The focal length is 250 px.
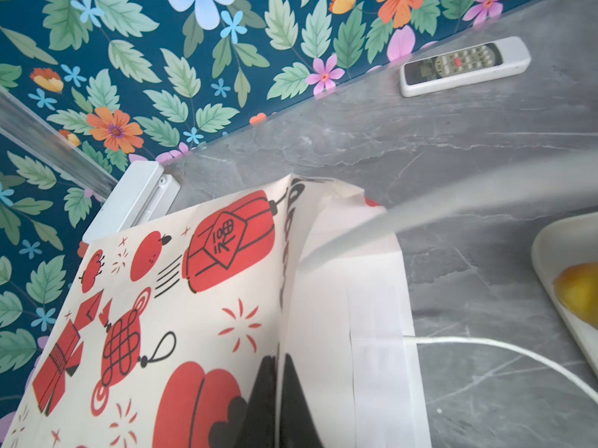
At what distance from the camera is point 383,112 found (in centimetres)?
35.5

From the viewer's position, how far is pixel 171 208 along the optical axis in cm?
38.3

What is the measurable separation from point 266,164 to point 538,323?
1.059 feet

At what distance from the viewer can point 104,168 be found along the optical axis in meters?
0.468

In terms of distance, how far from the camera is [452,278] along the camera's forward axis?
234 mm

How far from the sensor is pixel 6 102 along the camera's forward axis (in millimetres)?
339

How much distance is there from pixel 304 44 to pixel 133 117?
11.79 inches

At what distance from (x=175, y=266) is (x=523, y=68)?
1.379 ft

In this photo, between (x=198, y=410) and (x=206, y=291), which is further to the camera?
(x=206, y=291)

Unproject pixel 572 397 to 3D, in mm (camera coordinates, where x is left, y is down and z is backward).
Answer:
(-182, 108, -182)

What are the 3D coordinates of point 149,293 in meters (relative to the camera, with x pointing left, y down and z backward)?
(0.103, 0.045, -0.164)

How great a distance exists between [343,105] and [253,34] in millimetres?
160

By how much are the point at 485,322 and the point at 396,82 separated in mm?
311

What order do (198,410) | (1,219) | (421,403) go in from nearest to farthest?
1. (198,410)
2. (421,403)
3. (1,219)

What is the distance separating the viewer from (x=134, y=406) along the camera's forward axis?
0.406 ft

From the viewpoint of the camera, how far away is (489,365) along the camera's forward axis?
20.0cm

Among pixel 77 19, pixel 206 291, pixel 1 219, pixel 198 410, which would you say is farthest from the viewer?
pixel 1 219

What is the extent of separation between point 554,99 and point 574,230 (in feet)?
0.505

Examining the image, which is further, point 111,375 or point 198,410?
point 111,375

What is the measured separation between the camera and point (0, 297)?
0.300 m

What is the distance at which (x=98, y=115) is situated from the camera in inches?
15.31

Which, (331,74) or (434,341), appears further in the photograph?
(331,74)

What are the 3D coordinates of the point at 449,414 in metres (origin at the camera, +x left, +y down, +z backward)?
(-0.110, 0.131, -0.192)
